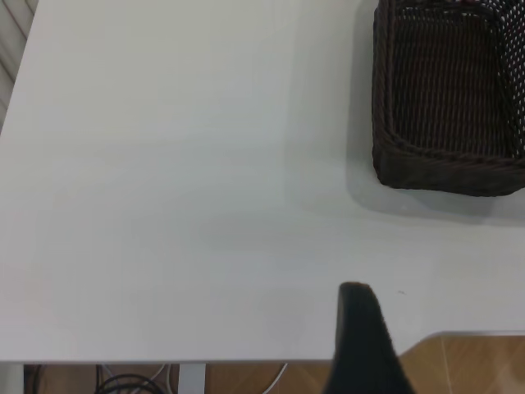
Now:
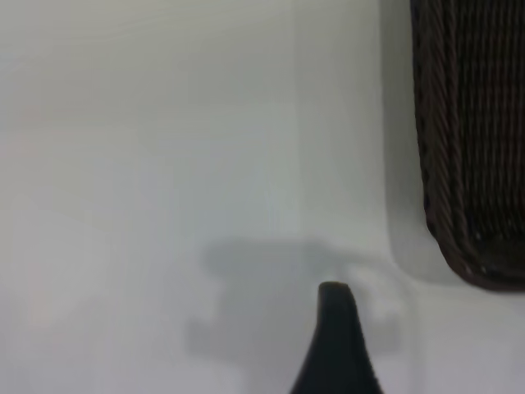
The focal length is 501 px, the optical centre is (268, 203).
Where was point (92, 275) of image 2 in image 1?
[117, 176]
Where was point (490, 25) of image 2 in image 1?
[426, 55]
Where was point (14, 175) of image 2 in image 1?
[74, 105]
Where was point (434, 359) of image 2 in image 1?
[373, 264]
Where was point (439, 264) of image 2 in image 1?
[381, 199]
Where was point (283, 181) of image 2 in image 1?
[273, 132]
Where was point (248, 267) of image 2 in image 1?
[238, 185]
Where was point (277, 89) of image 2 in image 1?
[277, 76]
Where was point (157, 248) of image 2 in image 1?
[171, 164]
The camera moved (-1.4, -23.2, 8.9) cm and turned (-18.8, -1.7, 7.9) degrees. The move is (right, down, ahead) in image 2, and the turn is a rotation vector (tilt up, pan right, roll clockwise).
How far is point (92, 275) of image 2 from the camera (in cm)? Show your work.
Match in image 1: (117, 176)
Lens distortion: small
Without the rotation = (117, 176) rotated by (18.8, 1.7, -7.9) degrees = (109, 26)
Shift in y = 26 − 275 = -249 px
Pixels from centre = 26 − 203 = -177 px
Depth = (focal length × move down − pixels from centre × move ahead) / shift = (501 × (-23.2) − (-177) × 8.9) / (-249) = (-11623.2 − (-1575.3)) / (-249) = -10047.9 / (-249) = 40.4 cm
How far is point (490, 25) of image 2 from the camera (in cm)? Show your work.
Match in image 1: (426, 55)
Lens distortion: small
Without the rotation = (426, 55) rotated by (18.8, 1.7, -7.9) degrees = (434, -181)
Shift in y = -181 − 25 = -206 px
Pixels from centre = -181 − 203 = -384 px
Depth = (focal length × move down − pixels from centre × move ahead) / shift = (501 × (-23.2) − (-384) × 8.9) / (-206) = (-11623.2 − (-3417.6)) / (-206) = -8205.6 / (-206) = 39.8 cm
